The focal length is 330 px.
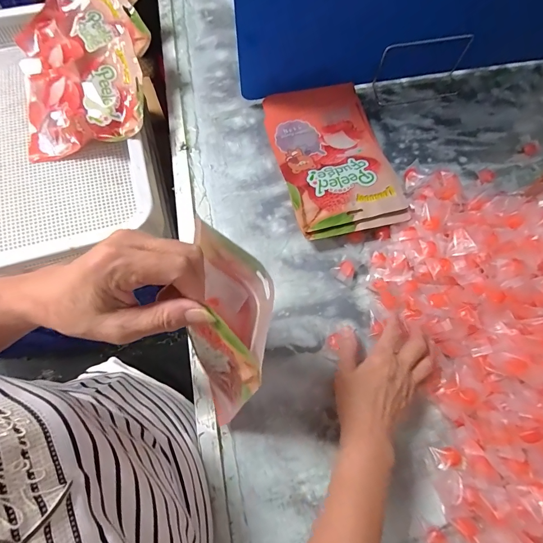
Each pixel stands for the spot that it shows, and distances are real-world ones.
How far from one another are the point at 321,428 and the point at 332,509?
0.357 ft

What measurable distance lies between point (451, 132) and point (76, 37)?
63.6 centimetres

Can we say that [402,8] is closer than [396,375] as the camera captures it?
No

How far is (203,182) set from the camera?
1.700 ft

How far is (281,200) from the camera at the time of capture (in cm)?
50.5

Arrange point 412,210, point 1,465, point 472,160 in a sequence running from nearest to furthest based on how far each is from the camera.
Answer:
point 1,465 < point 412,210 < point 472,160

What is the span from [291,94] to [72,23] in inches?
14.92

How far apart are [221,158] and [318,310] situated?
284 mm

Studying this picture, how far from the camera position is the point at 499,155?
1.768ft

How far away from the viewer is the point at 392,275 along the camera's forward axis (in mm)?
442

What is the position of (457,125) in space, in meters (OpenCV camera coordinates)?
(0.314, -0.247, 0.559)

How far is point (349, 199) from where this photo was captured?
18.36 inches

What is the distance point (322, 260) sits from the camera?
1.549 feet

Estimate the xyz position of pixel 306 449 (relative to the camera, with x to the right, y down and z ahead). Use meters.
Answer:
(0.041, 0.210, 0.390)

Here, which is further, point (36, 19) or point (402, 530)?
point (36, 19)

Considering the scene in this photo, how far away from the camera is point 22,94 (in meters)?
0.553

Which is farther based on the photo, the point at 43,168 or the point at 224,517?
the point at 43,168

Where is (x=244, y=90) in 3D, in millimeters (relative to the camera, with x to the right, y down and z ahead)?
(-44, -297, 544)

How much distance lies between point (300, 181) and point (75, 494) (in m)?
0.417

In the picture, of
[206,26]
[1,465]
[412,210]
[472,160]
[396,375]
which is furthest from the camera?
[206,26]

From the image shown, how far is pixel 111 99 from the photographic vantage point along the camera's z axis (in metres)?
0.504

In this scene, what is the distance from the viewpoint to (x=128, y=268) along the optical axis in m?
0.196

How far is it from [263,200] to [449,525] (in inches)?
18.13
